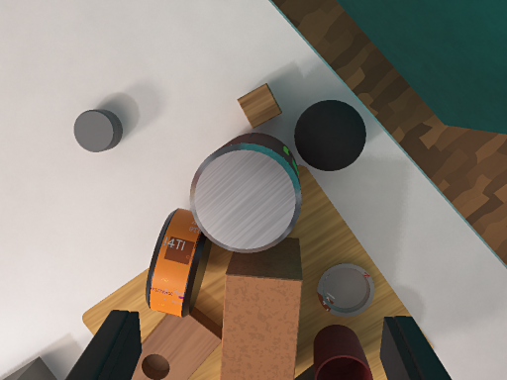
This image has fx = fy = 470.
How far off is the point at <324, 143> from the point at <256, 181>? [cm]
7.5

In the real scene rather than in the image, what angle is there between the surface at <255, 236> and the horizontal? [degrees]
0

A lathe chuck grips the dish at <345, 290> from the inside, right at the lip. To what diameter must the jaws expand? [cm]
4.3

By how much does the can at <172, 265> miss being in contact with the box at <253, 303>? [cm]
2.2

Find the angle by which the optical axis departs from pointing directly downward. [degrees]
11

